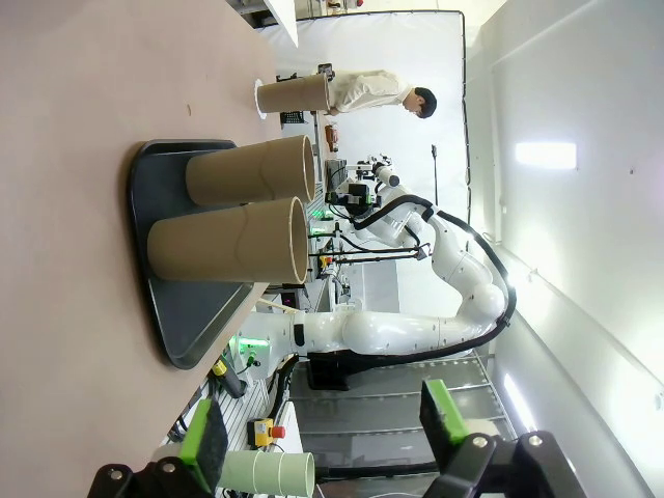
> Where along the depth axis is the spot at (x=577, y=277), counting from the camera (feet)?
7.7 ft.
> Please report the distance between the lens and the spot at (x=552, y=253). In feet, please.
8.9 ft.
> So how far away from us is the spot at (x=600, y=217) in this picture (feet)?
6.7 ft.
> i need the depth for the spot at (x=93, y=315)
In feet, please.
0.9 ft.
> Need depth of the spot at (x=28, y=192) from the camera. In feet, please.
0.7 ft.
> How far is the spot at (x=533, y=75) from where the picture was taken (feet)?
9.2 ft.
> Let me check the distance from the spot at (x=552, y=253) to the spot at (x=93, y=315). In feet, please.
10.5 ft.
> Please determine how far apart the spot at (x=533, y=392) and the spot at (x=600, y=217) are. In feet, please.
5.5 ft.
